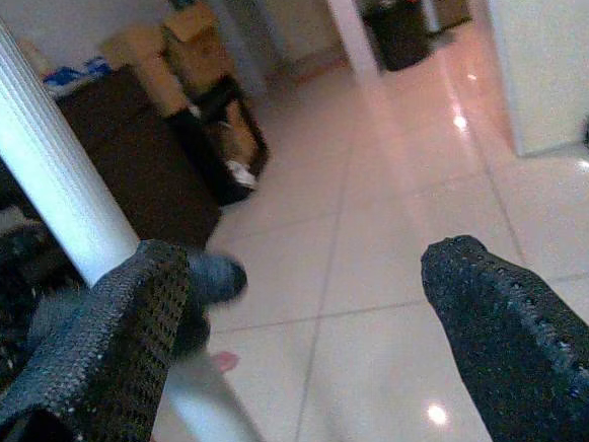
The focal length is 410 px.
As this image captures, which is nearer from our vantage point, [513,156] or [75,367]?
[75,367]

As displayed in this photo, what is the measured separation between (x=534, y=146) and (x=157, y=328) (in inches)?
55.20

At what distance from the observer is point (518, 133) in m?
1.232

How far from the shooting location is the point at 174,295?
0.090m

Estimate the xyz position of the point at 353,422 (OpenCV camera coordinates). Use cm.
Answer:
(12.5, 42.9, 87.4)

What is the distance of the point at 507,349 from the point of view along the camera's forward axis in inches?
2.77

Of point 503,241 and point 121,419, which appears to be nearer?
point 121,419

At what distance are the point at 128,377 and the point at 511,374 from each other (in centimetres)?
6.3

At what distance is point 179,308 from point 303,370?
0.999 meters

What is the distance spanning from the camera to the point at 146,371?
0.231ft

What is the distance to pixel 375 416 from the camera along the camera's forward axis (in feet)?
2.823

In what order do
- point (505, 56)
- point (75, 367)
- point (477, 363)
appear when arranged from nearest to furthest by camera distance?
point (75, 367), point (477, 363), point (505, 56)

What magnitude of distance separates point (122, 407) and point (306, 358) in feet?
3.421

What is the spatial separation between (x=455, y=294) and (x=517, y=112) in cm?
131.7

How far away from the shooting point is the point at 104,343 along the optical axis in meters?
0.061

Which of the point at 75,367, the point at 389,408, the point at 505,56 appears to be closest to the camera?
the point at 75,367

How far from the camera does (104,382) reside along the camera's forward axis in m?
0.059

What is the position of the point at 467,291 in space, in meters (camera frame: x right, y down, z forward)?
(0.035, 0.014, 0.083)

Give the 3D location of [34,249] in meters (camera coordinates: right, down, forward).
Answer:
(-0.100, 0.011, 0.153)

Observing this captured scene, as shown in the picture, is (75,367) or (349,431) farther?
(349,431)

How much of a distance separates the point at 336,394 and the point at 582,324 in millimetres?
952

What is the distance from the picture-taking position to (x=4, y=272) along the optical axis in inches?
5.89

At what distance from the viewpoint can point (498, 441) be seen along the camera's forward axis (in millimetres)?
75
